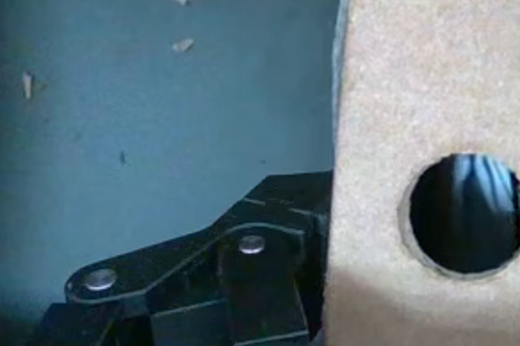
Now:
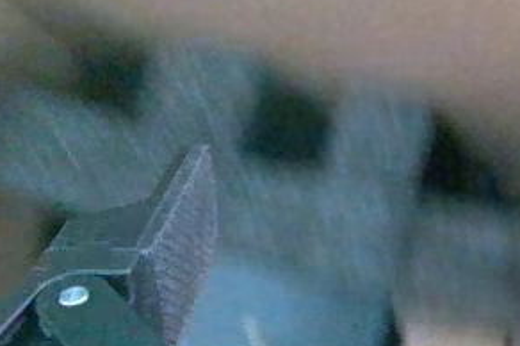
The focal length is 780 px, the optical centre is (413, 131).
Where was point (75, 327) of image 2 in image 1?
on the gripper
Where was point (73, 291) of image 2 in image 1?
on the gripper
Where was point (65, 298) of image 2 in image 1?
on the gripper
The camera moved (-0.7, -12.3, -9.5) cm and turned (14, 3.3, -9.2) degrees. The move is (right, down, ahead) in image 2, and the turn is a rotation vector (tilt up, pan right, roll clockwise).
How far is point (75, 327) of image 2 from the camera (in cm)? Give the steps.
Same point in image 1: it moves with the camera, so can't triangulate
Depth ≈ 9.4 cm
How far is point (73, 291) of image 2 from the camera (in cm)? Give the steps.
Same point in image 1: it moves with the camera, so can't triangulate
Depth ≈ 10.2 cm
